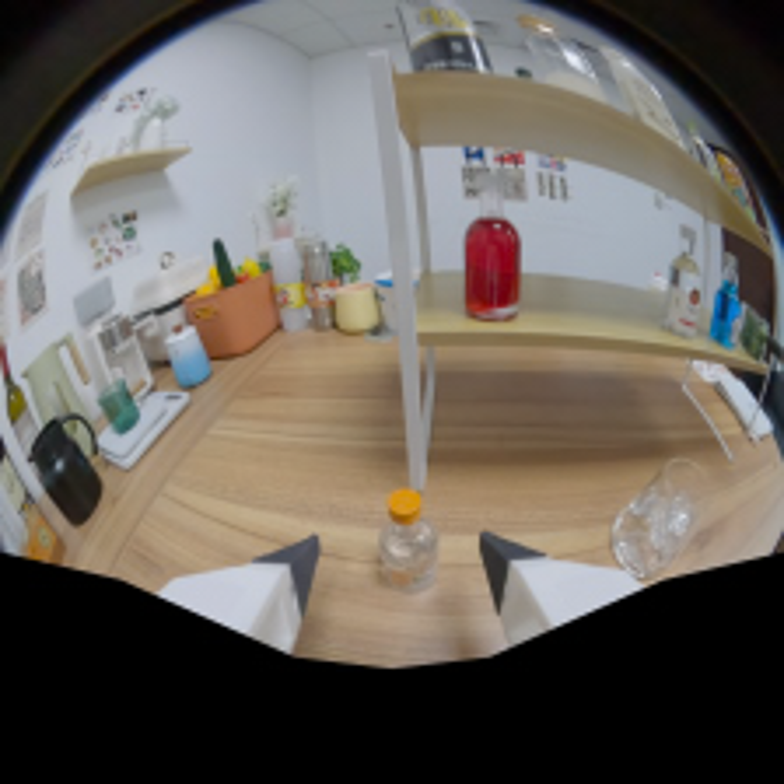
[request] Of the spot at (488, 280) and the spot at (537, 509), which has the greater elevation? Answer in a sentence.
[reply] It's the spot at (488, 280).
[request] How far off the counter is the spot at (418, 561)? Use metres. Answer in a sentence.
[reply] It's 0.054 m up.
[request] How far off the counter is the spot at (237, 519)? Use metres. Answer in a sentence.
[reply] It's 0.000 m up.
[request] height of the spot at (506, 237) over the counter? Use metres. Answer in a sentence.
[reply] It's 0.217 m up.
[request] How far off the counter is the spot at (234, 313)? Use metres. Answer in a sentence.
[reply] Its height is 0.098 m.
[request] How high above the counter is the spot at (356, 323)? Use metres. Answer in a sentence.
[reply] It's 0.023 m up.
